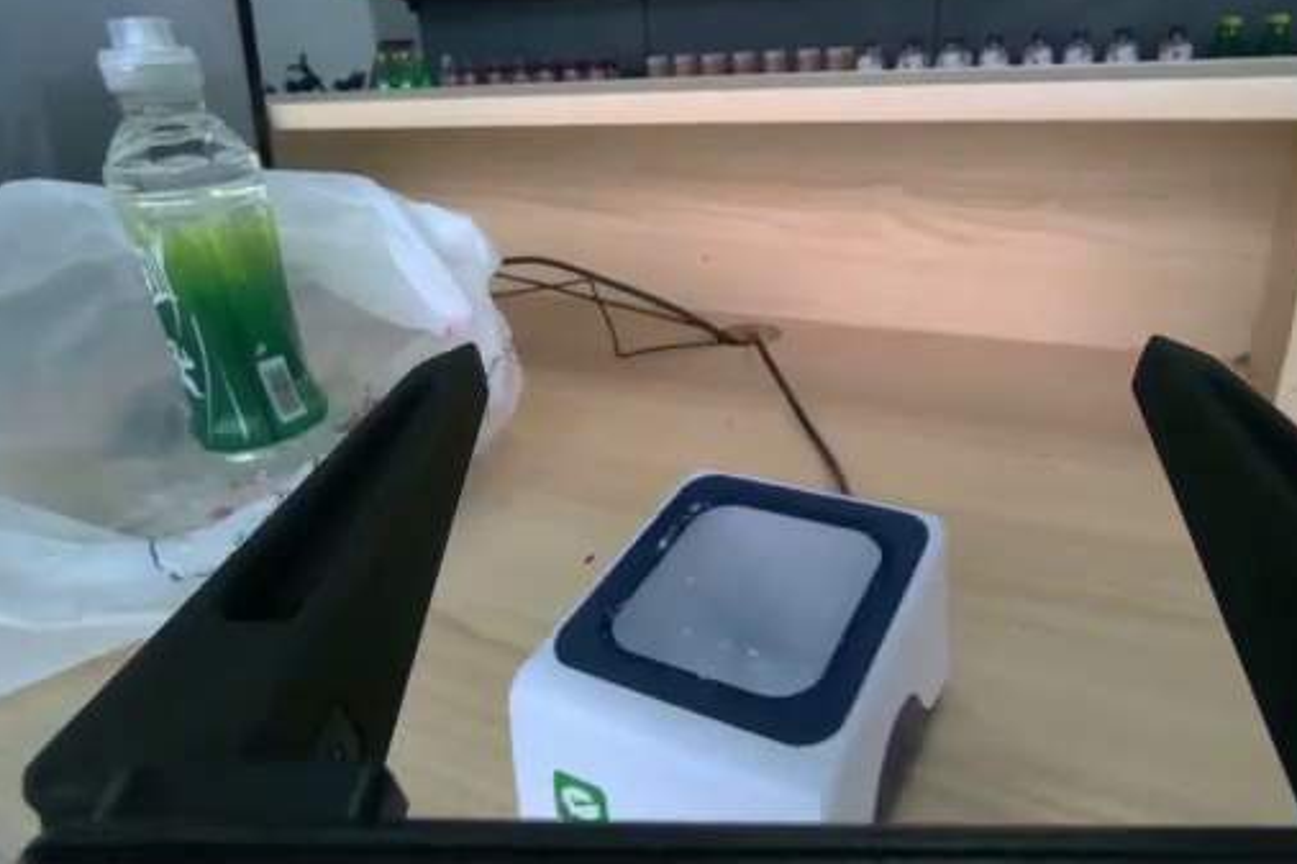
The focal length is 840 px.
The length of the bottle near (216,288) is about 22.6 cm.
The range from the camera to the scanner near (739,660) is 22.7 cm.
